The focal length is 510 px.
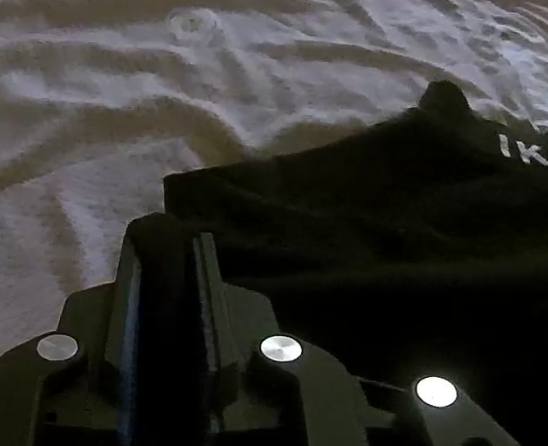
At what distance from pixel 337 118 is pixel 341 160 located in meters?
0.03

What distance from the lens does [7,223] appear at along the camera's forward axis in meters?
0.20

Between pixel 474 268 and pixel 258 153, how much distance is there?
0.378 ft

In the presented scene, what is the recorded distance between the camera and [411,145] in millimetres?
245

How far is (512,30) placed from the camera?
1.156 feet

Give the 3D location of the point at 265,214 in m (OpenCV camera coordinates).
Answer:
(-0.003, -0.003, 0.205)

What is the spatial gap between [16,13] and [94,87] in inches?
3.61

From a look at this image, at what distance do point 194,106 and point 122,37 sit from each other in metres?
0.07

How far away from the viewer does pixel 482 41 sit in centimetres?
33.9

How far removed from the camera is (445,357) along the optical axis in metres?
0.17

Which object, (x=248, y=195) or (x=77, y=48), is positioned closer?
(x=248, y=195)

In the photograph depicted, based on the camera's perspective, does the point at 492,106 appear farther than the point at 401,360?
Yes

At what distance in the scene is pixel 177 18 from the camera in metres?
0.29

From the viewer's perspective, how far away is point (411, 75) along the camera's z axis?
292 millimetres

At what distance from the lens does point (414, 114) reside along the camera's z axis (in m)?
0.25

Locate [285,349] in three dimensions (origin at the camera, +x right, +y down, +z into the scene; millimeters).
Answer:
(2, 21, 81)

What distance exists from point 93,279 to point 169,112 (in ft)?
0.32

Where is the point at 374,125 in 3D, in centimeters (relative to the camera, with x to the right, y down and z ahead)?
(5.2, -4.8, 25.2)

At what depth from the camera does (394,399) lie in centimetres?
7.8

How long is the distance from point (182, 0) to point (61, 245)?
0.608 feet

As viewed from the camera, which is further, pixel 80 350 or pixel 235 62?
pixel 235 62

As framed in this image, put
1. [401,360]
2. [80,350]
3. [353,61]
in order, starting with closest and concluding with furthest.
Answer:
[80,350]
[401,360]
[353,61]

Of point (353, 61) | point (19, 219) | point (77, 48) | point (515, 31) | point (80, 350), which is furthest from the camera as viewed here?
point (515, 31)
